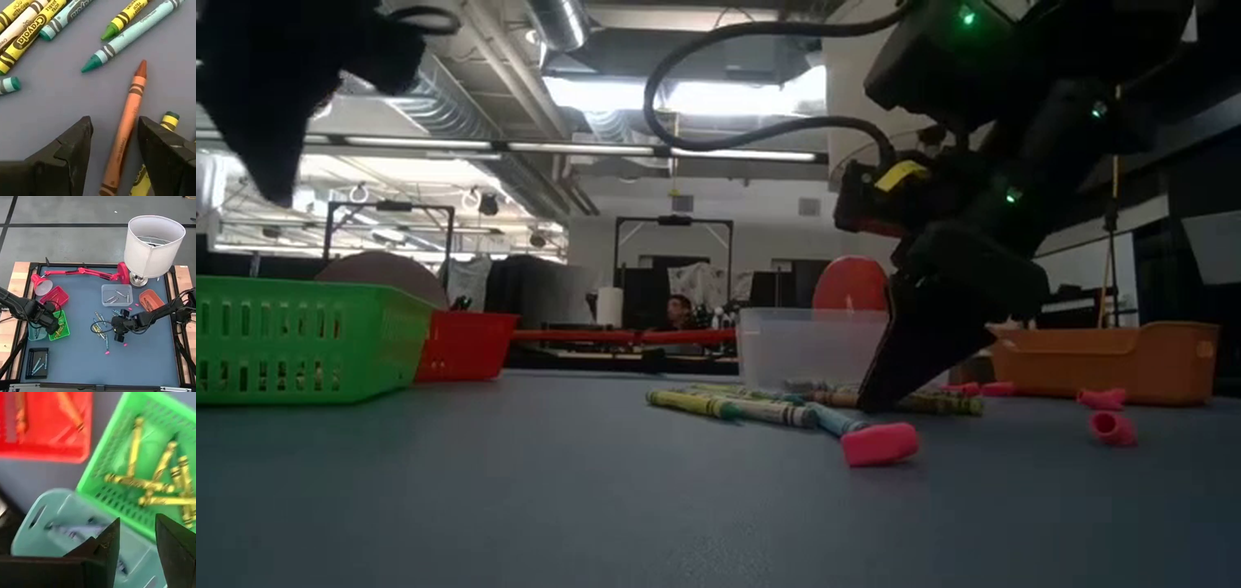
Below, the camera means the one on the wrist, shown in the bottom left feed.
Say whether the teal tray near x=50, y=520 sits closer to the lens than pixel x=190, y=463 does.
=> no
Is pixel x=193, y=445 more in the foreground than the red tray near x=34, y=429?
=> yes
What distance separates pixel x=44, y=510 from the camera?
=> ~0.208 metres
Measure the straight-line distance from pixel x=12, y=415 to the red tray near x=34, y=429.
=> ~0.027 metres
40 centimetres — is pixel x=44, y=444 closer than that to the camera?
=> yes
